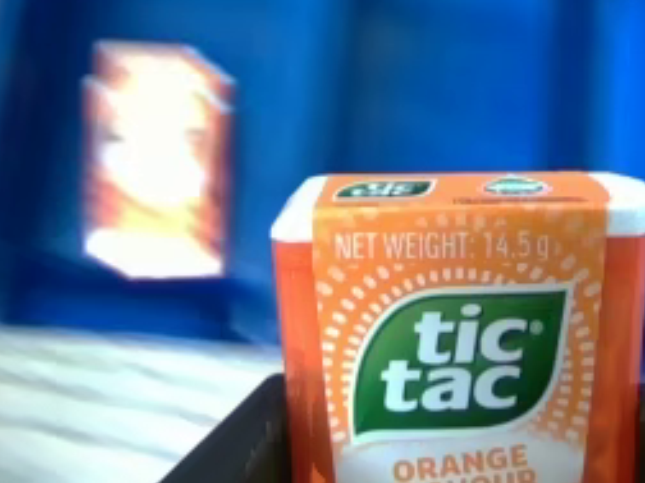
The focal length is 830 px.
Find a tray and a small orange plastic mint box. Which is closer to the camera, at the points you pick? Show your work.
Tray: at (474, 6), depth ≈ 35.0 cm
Small orange plastic mint box: at (461, 277), depth ≈ 8.1 cm
Comparison: 8.1 < 35.0
Closer: small orange plastic mint box
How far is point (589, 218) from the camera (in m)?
0.081
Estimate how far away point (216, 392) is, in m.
0.309
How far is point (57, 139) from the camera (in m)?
0.293
